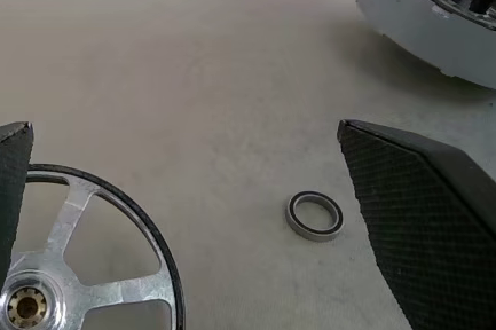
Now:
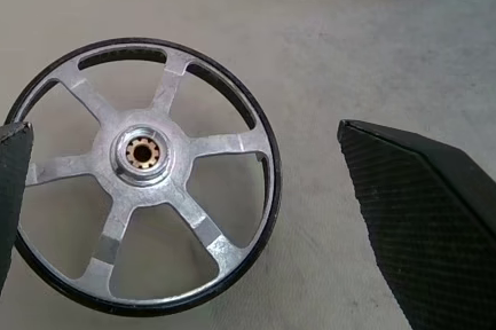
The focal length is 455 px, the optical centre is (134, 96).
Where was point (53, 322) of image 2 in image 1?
out of view
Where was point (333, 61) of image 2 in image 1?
[258, 173]
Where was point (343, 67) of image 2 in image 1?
[267, 180]
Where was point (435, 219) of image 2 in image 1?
on the gripper
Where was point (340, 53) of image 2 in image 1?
[265, 164]
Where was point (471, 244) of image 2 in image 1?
on the gripper
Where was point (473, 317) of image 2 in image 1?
on the gripper
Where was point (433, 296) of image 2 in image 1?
on the gripper
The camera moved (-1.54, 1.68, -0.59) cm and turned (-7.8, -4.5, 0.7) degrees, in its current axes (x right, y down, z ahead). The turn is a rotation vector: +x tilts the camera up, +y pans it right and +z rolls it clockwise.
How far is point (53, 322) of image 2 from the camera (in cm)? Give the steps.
Match in image 1: out of view, so can't triangulate
Depth by eye: about 9.3 cm
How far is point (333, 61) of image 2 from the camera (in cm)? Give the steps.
Match in image 1: (258, 173)
Lens distortion: small
Without the rotation = (258, 173) rotated by (7.8, 4.5, -0.7) degrees = (296, 110)
Parallax in y = 110 - 61 = 49 px
Pixels from centre = 110 - 96 = 14 px
Depth = (focal length * move down - pixels from centre * move ahead) / parallax = (455 * 1.68 - 14 * (-0.59)) / 49 = (764.4 - (-8.26)) / 49 = 772.66 / 49 = 15.8 cm
